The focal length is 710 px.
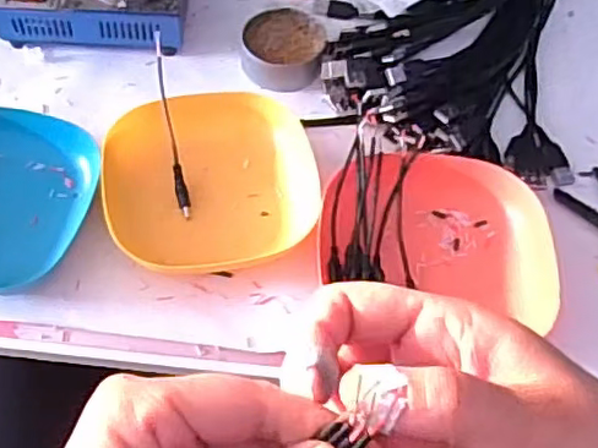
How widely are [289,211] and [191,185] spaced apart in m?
0.070

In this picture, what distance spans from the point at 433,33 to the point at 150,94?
0.726 feet

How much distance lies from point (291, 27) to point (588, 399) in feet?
1.315

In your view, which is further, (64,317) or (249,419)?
(64,317)

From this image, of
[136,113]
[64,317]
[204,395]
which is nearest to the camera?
[204,395]

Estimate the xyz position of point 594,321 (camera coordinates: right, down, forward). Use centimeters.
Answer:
(17.8, 6.0, 47.5)

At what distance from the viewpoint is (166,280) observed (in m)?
0.451

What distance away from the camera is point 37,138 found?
0.489 meters

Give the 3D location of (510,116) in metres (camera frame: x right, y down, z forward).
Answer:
(0.149, -0.078, 0.547)

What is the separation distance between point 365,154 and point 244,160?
8.6cm

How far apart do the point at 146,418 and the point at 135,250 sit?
0.258 m

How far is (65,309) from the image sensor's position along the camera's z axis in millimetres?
438

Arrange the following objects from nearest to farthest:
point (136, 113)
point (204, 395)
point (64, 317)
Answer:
point (204, 395) → point (64, 317) → point (136, 113)

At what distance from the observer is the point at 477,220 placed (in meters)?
0.495

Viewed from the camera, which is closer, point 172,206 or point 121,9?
point 172,206

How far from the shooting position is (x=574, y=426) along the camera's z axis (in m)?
0.224

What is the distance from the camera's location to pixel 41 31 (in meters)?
0.544

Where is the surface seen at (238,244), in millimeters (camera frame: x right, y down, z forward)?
(-42, 14, 473)

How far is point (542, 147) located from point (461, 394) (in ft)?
1.170

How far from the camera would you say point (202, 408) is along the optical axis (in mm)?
212

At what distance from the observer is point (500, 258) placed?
18.86 inches

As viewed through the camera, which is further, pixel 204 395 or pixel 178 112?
pixel 178 112

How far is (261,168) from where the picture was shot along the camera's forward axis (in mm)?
508
